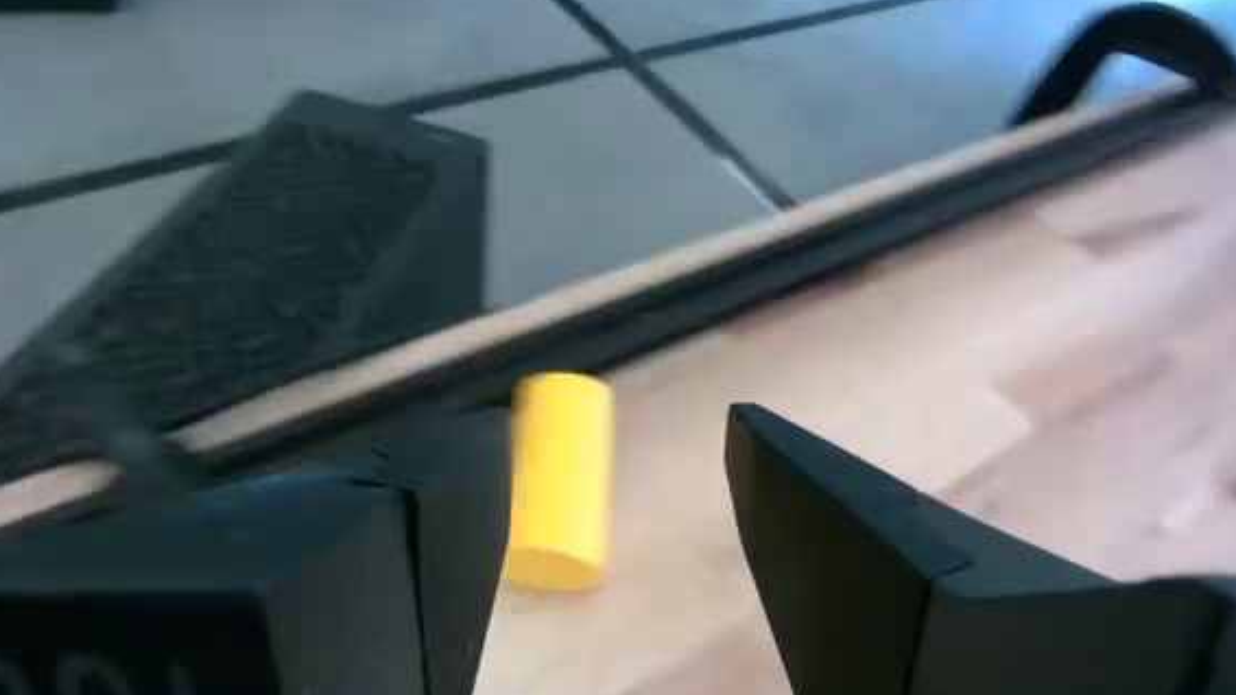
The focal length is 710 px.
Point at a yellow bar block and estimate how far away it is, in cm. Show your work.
Position in the image: (562, 414)
Endpoints: (555, 589), (567, 373)
Size in the image = √((567 − 555)² + (589 − 373)²) = 216 px
True size ≈ 6.7 cm
Distance from the camera = focal length × true size / size in the image = 710 × 6.7 / 216 = 22.0 cm
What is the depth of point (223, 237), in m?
0.681
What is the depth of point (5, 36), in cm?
194.5
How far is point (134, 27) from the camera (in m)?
2.020
